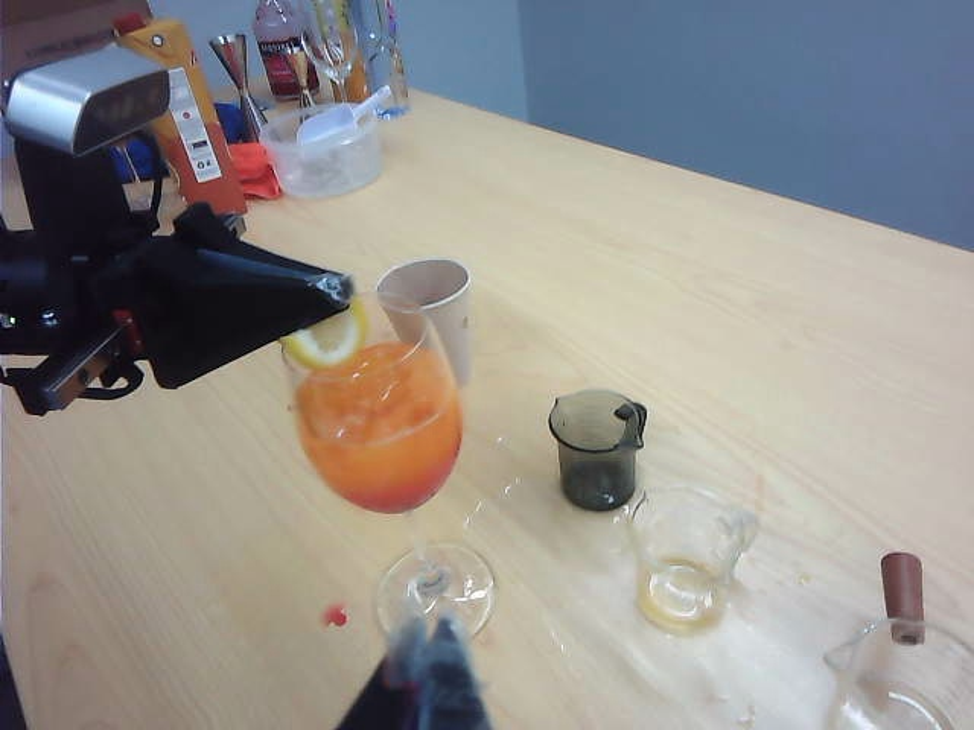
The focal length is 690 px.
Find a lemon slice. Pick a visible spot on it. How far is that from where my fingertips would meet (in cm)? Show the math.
Where the fingertips would meet: pixel (431, 632), depth ≈ 9.6 cm
Lemon slice: pixel (323, 345), depth ≈ 31.3 cm
Forward = object depth − fingertip depth = 31.3 − 9.6 = 21.7 cm
Right of the fingertips ≈ -6.9 cm
Down from the fingertips ≈ -4.5 cm
Straight-line distance = √(forward² + right² + down²) = √(21.7² + (-6.9)² + (-4.5)²) = 23.2 cm
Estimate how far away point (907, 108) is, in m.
1.427
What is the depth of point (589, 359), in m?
0.587
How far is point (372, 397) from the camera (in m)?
0.308
